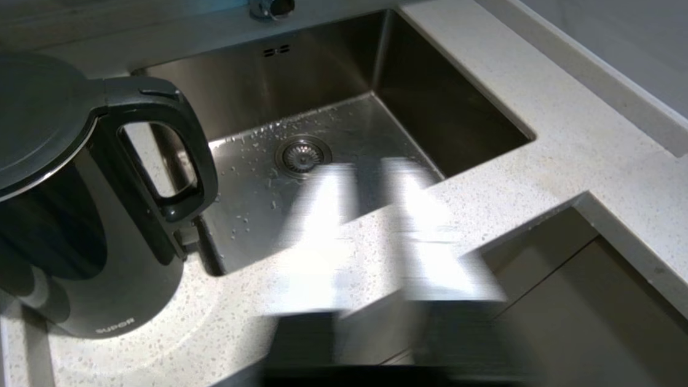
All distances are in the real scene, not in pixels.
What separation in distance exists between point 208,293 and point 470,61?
0.55 meters

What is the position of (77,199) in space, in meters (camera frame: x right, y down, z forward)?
(-0.171, 0.004, 0.246)

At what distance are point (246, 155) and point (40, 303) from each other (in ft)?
1.74

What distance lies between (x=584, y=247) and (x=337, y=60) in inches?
21.57

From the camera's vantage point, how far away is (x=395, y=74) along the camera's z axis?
836 millimetres

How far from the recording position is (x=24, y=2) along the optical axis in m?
0.52

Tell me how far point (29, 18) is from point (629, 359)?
1.02 m

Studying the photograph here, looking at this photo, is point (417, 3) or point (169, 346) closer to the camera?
point (169, 346)

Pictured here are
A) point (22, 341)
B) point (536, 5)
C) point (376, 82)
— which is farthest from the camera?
point (376, 82)

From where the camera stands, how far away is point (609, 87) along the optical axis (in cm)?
64.8

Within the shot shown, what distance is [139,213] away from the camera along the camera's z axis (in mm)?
313

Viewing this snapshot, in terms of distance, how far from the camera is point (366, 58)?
83.5 cm

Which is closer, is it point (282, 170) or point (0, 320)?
point (0, 320)

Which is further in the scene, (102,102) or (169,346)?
(169,346)

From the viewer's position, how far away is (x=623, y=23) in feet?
1.99

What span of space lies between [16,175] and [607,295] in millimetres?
716

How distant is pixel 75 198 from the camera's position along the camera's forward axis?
24.5cm

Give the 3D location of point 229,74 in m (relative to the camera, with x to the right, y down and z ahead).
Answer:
(-0.205, -0.212, 0.699)

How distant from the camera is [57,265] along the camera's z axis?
269mm

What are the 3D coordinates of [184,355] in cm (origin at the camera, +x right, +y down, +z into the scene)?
(-15.4, 15.6, 37.5)

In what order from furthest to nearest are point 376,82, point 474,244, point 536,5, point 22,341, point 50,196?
point 376,82 > point 536,5 > point 474,244 > point 22,341 > point 50,196

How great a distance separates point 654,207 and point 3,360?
739 millimetres

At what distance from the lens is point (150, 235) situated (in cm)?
33.6
